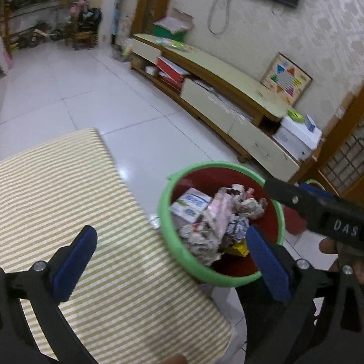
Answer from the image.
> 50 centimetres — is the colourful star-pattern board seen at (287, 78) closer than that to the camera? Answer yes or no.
No
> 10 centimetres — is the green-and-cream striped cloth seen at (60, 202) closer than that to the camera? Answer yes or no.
No
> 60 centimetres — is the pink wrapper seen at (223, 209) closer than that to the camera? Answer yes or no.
Yes
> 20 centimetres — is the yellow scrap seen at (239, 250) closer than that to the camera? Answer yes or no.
No
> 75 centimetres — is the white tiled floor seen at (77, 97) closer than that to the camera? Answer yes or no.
No
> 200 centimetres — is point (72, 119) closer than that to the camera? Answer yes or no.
Yes
